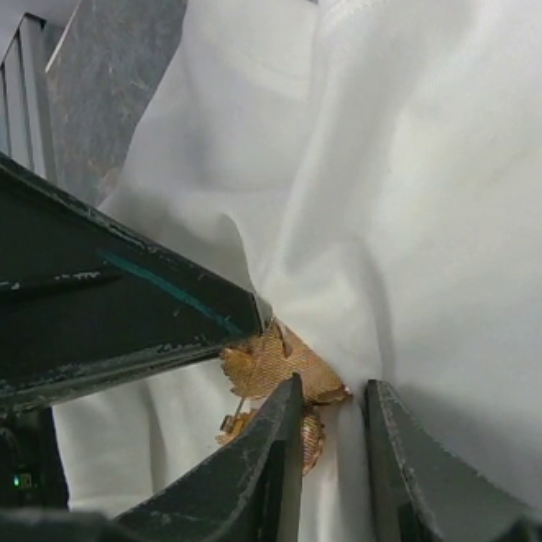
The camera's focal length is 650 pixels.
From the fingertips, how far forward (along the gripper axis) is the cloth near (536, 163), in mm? 26
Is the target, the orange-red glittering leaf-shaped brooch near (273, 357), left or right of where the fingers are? left
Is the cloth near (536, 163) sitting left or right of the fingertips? right
